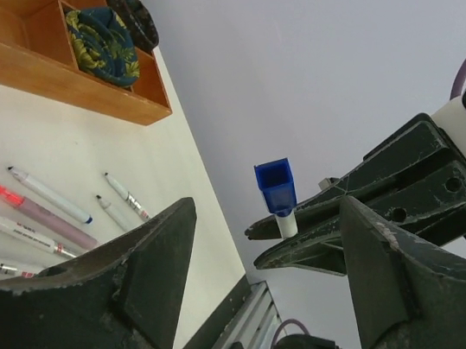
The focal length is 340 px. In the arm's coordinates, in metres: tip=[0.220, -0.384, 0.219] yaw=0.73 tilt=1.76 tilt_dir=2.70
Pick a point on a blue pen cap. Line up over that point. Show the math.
Blue pen cap: at (275, 177)
Going straight down, the gripper lands at: (266, 205)
Error right in the picture: about -0.018 m (measured in the arm's xy plane; from this camera angle, the point appears right of the landing spot)
Error up in the picture: about -0.014 m (measured in the arm's xy plane; from this camera angle, the point appears above the landing spot)
Picture right, in the arm's axes = (cos(yaw), sin(yaw)) = (cos(0.73), sin(0.73)) = (0.745, 0.667)
Picture up, in the arm's axes = (-sin(yaw), cos(yaw)) = (-0.667, 0.745)
Move = error right * picture right + error up * picture up = -0.018 * (0.745, 0.667) + (-0.014) * (-0.667, 0.745) = (-0.004, -0.022) m
Goal = tip + move = (0.220, -0.384) + (-0.004, -0.022) = (0.216, -0.406) m
Length of the move = sqrt((-0.004)^2 + (-0.022)^2) = 0.022 m
Lined up before the move (within 0.02 m)? 0.022 >= 0.02, so no
